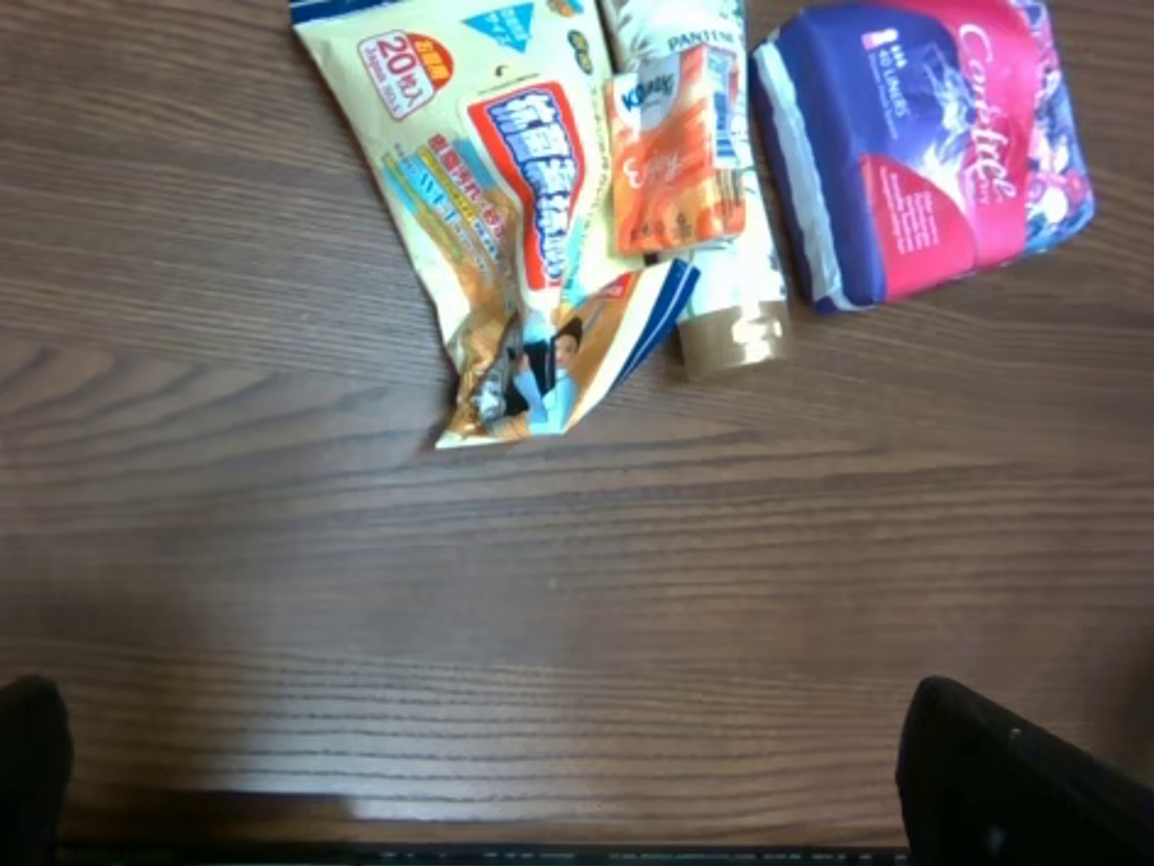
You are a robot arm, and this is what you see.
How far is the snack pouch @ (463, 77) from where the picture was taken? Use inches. About 12.5 inches
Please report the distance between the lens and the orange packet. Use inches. About 12.6 inches
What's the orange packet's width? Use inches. About 2.0 inches
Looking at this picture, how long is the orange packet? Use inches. About 2.9 inches
